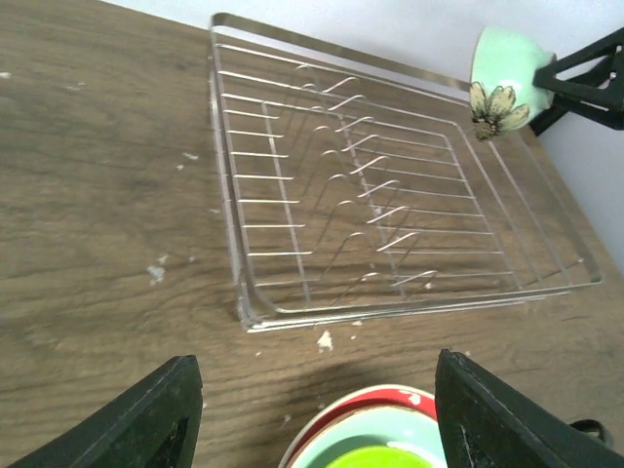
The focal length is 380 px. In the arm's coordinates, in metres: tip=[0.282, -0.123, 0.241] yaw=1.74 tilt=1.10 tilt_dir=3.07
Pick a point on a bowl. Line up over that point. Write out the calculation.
Bowl: pixel (504, 78)
Going straight down, the gripper lands at: (183, 457)
Offset right in the image ≈ 0.214 m
Offset up in the image ≈ 0.308 m
Image right, in the arm's axes = (cos(yaw), sin(yaw)) = (cos(1.74), sin(1.74)) = (-0.168, 0.986)
Image up, in the arm's axes = (-sin(yaw), cos(yaw)) = (-0.986, -0.168)
Move = offset right * image right + offset up * image up = 0.214 * (-0.168, 0.986) + 0.308 * (-0.986, -0.168) = (-0.340, 0.159) m
Goal = tip + move = (0.282, -0.123) + (-0.340, 0.159) = (-0.058, 0.036) m
Distance to move = sqrt((-0.340)^2 + 0.159^2) = 0.375 m
Lined up already (within 0.02 m)? 0.375 >= 0.02, so no
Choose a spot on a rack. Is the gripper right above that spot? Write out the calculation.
Rack: pixel (380, 205)
Going straight down, the gripper lands at: (183, 457)
Offset right in the image ≈ 0.193 m
Offset up in the image ≈ 0.290 m
Image right, in the arm's axes = (cos(yaw), sin(yaw)) = (cos(1.74), sin(1.74)) = (-0.168, 0.986)
Image up, in the arm's axes = (-sin(yaw), cos(yaw)) = (-0.986, -0.168)
Move = offset right * image right + offset up * image up = 0.193 * (-0.168, 0.986) + 0.290 * (-0.986, -0.168) = (-0.318, 0.142) m
Goal = tip + move = (0.282, -0.123) + (-0.318, 0.142) = (-0.036, 0.019) m
Distance to move = sqrt((-0.318)^2 + 0.142^2) = 0.348 m
Lined up (within 0.02 m)? 0.348 >= 0.02, so no
